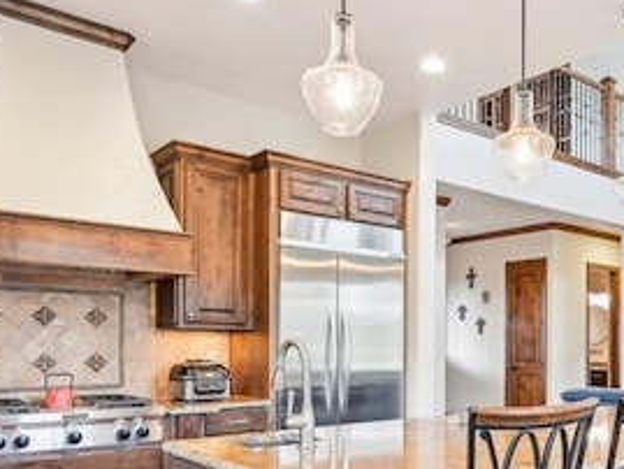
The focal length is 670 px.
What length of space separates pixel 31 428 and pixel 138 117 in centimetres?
211

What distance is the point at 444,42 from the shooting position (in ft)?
13.0

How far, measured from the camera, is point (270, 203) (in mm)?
4355

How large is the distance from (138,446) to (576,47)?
3305 mm

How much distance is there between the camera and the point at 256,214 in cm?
450

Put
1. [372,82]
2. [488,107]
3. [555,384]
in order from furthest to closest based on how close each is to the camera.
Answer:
[555,384], [488,107], [372,82]

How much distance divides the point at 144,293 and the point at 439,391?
3.73 meters

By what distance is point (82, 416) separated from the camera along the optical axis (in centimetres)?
347

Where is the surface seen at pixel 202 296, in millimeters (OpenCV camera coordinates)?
(-644, 404, 4304)

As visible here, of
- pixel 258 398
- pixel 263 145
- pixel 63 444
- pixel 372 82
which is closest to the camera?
pixel 372 82

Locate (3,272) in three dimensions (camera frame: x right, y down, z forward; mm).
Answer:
(-1651, 248, 4041)

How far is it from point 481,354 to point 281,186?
533cm

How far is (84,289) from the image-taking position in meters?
4.28

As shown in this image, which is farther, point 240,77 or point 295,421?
point 240,77

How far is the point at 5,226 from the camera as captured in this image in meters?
3.56

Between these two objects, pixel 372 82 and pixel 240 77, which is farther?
pixel 240 77

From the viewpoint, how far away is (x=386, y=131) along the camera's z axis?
17.3 feet

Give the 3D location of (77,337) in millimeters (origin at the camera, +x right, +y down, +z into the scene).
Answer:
(-1353, 642, 4224)

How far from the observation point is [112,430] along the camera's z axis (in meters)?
3.55

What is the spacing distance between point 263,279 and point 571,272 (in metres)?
5.19

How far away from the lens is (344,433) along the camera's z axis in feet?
8.36

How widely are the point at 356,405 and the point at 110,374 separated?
1.52 metres

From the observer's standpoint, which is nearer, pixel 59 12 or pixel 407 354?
pixel 59 12
